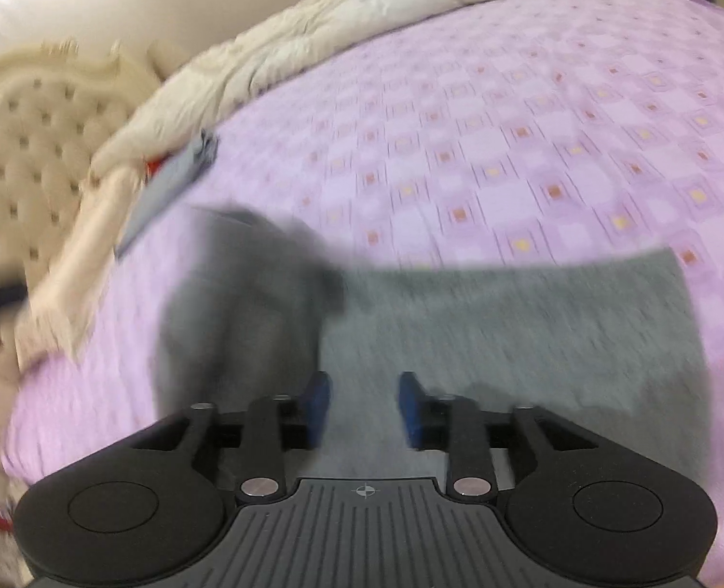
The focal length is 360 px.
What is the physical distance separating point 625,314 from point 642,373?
0.126 feet

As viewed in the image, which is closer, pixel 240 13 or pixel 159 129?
pixel 159 129

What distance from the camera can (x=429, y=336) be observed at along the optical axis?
23.4 cm

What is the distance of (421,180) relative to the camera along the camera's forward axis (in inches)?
12.97

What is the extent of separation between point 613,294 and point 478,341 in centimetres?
9.4

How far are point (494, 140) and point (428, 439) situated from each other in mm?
311

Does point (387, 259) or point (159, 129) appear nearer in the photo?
point (387, 259)

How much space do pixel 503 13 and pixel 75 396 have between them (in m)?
1.097

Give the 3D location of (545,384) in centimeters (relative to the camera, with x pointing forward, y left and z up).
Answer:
(18.4, -10.5, -5.1)

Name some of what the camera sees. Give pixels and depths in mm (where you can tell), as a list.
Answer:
- tufted headboard (35, 137)
- purple patterned bedsheet (489, 122): 329 mm
- grey pants (489, 325): 218 mm

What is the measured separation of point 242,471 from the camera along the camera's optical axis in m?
0.062

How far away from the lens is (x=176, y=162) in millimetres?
790

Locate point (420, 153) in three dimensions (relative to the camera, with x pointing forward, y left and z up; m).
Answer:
(0.354, -0.060, 0.146)

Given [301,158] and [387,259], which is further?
[301,158]

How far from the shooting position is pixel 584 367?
0.580 ft

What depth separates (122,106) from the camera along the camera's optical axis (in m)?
1.239

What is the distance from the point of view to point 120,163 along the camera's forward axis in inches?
36.26

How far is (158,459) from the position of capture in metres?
0.060
